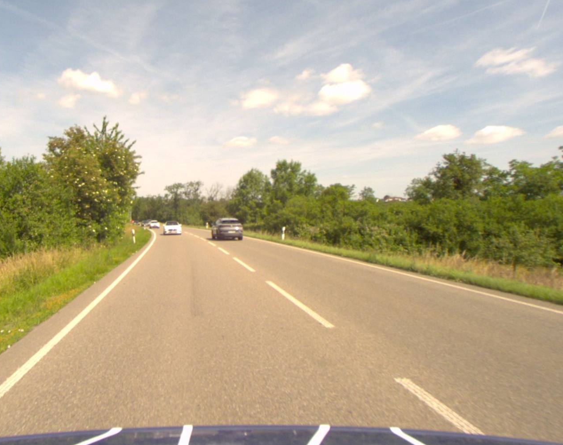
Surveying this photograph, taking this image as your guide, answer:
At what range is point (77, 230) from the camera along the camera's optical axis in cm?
1958

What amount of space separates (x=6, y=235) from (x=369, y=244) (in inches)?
1107

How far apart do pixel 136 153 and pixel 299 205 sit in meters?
17.6

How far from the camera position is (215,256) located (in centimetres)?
1745

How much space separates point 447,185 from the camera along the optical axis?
4207 cm

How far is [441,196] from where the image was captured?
140ft

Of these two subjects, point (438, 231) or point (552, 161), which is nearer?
point (438, 231)

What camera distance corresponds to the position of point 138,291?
29.6 ft

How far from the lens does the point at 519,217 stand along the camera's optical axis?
38.0 m

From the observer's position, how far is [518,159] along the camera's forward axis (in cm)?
4484

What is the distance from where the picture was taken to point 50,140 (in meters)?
20.9

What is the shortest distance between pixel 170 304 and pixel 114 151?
1776 centimetres

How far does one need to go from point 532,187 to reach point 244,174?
43.2 meters

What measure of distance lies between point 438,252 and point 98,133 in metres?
28.6

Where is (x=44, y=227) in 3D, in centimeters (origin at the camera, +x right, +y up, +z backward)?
(-1032, -22, -1568)

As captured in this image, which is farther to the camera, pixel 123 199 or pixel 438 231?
pixel 438 231

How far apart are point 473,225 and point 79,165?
107ft

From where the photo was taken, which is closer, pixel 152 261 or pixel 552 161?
pixel 152 261

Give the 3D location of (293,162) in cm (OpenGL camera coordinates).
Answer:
(80, 833, -5796)

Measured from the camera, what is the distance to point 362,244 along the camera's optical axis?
119ft

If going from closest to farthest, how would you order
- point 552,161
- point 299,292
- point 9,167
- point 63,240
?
point 299,292 → point 9,167 → point 63,240 → point 552,161

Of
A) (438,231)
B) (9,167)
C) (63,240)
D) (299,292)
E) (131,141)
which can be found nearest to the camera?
(299,292)

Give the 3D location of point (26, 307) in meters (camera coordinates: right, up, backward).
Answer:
(-4.91, -1.65, -6.85)
